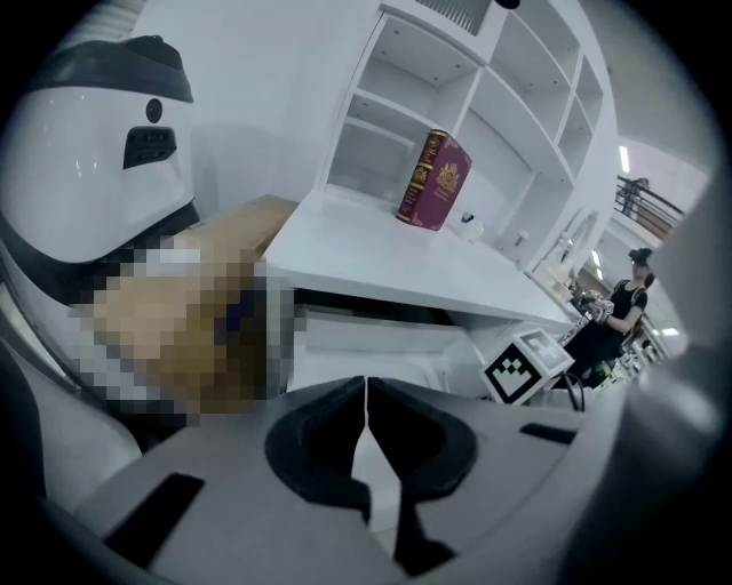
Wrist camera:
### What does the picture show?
A fisheye view past a gripper's black fingers shows a white desk with shelves, a dark red book standing on it, an open drawer below, and a person in the background.

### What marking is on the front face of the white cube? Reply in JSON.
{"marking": "black and white square fiducial pattern"}

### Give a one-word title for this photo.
Workspace

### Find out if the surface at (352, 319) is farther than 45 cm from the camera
Nope.

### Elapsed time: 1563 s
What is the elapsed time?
The elapsed time is 1563 s.

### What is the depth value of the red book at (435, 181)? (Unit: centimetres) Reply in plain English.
About 34.4 cm from the camera.

